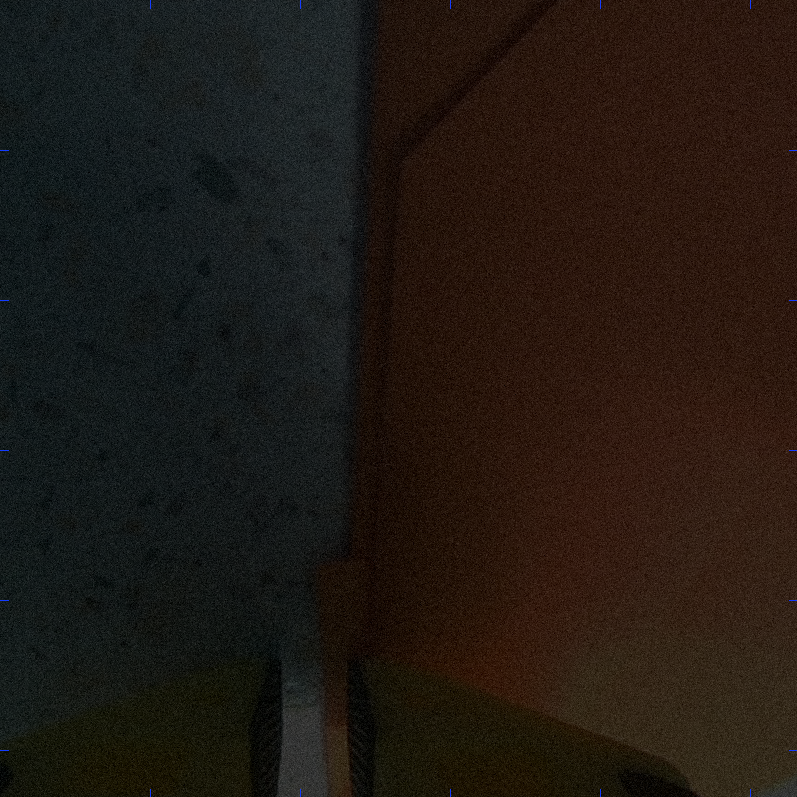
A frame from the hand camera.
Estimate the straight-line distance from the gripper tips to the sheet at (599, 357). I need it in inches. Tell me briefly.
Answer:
Distance from the fingertips to the sheet at (599, 357): 2.2 in.
